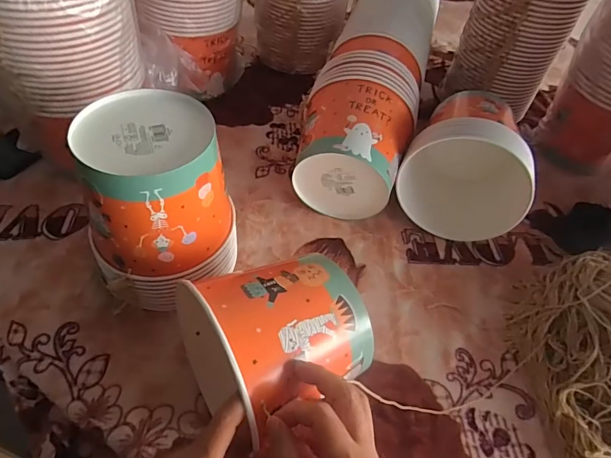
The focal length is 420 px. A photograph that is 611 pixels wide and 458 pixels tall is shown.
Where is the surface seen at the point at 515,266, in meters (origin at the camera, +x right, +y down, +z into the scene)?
(0.291, 0.051, 0.584)

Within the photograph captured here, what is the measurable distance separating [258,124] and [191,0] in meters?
0.22

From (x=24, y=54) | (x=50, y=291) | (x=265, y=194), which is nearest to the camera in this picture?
(x=24, y=54)

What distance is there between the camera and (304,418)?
0.29 meters

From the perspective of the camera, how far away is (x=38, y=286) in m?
0.48

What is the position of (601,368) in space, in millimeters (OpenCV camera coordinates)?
(310, 146, 448)

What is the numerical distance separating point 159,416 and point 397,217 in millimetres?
403

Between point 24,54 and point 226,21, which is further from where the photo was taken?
point 226,21

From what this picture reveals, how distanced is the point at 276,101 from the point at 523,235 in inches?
18.84

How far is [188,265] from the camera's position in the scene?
1.453 feet

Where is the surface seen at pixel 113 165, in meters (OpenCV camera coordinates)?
(-0.169, -0.056, 0.360)

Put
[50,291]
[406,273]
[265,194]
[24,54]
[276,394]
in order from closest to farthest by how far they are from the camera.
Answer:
[276,394]
[24,54]
[50,291]
[406,273]
[265,194]

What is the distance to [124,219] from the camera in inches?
14.97

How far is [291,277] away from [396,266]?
0.23 metres

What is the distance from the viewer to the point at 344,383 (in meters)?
0.31

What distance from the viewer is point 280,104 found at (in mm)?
775

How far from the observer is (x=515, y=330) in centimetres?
51.0

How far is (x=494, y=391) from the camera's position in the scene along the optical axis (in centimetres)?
46.8

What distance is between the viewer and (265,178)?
25.46 inches

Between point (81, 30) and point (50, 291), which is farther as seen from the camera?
point (50, 291)

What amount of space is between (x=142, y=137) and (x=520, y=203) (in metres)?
0.46

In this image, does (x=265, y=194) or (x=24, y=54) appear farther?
(x=265, y=194)

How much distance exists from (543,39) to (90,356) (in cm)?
80.2
